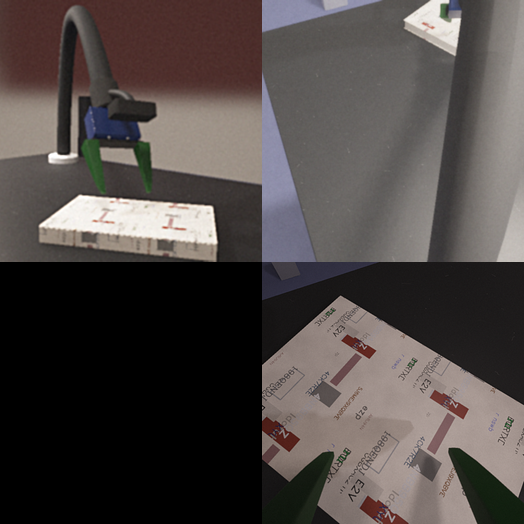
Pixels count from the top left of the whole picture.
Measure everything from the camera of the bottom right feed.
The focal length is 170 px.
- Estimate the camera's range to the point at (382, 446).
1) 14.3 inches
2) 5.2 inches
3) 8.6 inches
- 2)
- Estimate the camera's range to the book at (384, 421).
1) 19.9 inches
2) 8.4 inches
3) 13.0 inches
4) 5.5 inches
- 4)
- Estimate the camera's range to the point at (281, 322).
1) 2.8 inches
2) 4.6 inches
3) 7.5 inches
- 3)
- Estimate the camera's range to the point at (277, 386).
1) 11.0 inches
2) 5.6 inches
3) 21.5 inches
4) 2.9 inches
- 2)
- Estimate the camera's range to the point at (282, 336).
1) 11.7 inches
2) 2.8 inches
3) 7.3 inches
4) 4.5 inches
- 3)
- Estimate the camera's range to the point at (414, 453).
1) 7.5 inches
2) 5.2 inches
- 2)
